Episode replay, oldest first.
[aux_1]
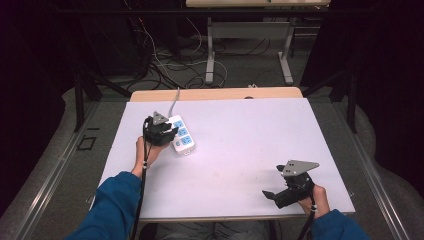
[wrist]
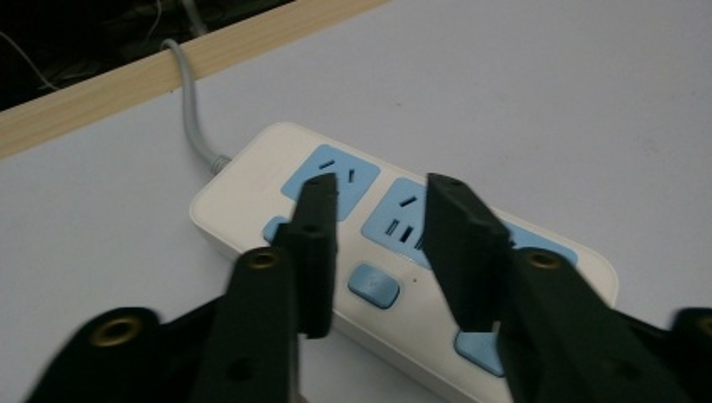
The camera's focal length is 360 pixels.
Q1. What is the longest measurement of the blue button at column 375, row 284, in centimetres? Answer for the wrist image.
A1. 1.8

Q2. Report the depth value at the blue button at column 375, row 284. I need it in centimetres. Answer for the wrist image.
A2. 13.2

